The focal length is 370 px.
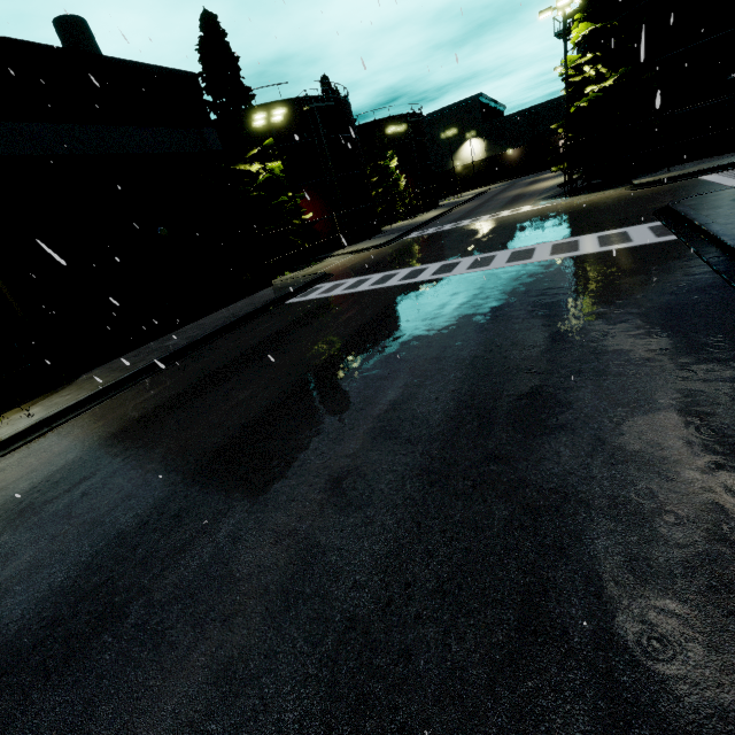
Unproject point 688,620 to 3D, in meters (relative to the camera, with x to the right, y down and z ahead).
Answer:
(2.18, 1.72, 2.49)

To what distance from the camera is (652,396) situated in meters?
4.61

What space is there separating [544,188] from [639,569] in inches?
1586

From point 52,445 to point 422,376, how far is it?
8879mm

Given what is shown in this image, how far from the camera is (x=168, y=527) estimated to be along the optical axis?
4.84 metres

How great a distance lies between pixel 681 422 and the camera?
410cm

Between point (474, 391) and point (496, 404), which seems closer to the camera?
point (496, 404)

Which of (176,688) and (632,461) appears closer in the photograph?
(176,688)

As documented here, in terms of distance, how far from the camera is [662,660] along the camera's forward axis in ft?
7.68

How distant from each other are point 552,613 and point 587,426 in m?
2.40

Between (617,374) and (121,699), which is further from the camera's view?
(617,374)

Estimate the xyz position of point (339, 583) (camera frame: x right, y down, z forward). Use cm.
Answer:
(-26, 202, 344)

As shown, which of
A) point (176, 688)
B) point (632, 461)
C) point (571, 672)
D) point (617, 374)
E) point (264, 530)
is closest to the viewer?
point (571, 672)

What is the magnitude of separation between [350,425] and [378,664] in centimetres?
344

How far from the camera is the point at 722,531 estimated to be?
2.95m

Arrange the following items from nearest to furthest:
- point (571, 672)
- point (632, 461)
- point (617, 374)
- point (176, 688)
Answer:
1. point (571, 672)
2. point (176, 688)
3. point (632, 461)
4. point (617, 374)

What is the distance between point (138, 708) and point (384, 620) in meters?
2.06

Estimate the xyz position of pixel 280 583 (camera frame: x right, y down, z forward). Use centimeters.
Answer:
(-85, 212, 361)

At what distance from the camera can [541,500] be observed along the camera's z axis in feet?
12.0

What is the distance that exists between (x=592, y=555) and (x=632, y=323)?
500cm

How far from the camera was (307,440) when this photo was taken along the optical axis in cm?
586

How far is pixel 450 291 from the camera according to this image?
11.5 metres

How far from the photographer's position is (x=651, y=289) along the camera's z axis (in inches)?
297
